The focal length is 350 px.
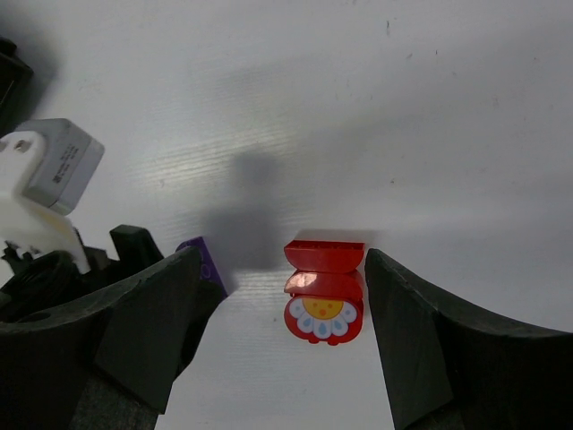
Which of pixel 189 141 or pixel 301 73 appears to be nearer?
pixel 301 73

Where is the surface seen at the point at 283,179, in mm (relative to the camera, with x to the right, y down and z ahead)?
(-9, -29, 309)

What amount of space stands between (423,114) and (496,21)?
0.083m

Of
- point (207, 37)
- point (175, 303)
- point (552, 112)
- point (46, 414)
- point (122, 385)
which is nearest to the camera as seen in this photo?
point (46, 414)

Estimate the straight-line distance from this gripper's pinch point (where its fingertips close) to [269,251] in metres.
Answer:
0.171

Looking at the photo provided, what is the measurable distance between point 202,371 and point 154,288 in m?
0.283

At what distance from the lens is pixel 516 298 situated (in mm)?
277

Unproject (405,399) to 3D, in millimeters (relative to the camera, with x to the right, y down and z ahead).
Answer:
(31, 52, 97)

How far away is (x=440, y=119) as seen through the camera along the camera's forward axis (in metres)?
0.276

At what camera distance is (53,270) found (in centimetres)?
18.1

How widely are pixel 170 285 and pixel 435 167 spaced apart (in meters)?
0.233

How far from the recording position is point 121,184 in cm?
34.6

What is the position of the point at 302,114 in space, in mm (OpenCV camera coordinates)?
(7, -84, 300)

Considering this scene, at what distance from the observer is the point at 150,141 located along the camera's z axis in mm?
334

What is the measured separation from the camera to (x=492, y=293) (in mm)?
280

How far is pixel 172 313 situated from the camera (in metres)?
0.118

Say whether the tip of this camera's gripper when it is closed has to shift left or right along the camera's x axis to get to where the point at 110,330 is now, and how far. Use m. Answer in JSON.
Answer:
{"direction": "left", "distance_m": 0.036}

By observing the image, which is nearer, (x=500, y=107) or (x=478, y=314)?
(x=478, y=314)

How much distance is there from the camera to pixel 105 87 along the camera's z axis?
340 millimetres

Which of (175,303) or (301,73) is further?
(301,73)

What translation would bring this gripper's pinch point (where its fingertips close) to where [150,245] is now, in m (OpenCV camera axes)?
(-0.071, -0.001, 0.039)

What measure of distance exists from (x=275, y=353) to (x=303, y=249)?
0.380 ft

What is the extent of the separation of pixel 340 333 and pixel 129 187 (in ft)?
0.795

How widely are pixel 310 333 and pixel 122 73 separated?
0.972ft

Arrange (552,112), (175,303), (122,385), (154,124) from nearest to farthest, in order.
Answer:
(122,385), (175,303), (552,112), (154,124)

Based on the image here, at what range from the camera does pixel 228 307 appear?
334 mm

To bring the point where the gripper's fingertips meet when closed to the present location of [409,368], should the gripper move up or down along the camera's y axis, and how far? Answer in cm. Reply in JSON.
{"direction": "down", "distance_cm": 2.3}
